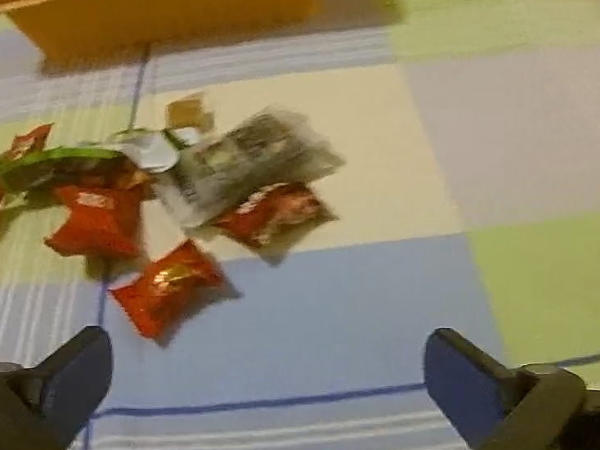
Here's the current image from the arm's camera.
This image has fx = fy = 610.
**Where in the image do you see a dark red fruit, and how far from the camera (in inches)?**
No dark red fruit visible

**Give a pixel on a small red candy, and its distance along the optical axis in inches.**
(172, 284), 10 inches

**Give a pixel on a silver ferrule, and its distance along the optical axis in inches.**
No silver ferrule in view

